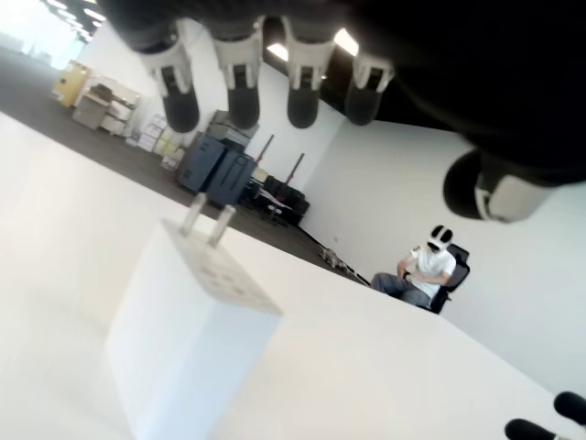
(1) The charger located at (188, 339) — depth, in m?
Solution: 0.098 meters.
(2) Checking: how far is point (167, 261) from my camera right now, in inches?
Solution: 4.8 inches.
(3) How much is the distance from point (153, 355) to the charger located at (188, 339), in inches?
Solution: 0.8 inches.
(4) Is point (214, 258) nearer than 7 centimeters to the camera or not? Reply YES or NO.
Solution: NO.
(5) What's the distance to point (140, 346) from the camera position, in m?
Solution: 0.117 meters.
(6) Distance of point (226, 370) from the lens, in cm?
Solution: 10.4 centimeters.
